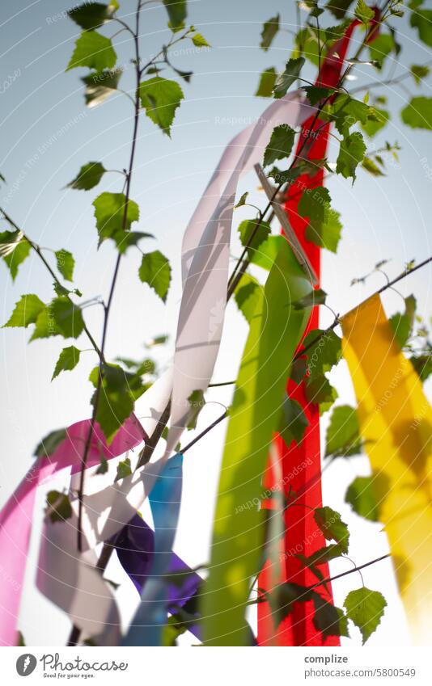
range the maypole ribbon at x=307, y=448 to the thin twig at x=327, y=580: 14.4 cm
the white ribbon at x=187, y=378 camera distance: 87.3 cm
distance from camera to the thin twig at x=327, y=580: 90.6 cm
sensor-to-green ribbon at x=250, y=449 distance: 89.2 cm
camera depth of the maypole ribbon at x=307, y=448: 95.0 cm
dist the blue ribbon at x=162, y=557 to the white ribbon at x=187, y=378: 18.6 cm
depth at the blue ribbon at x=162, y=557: 86.6 cm
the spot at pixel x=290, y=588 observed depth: 90.0 cm
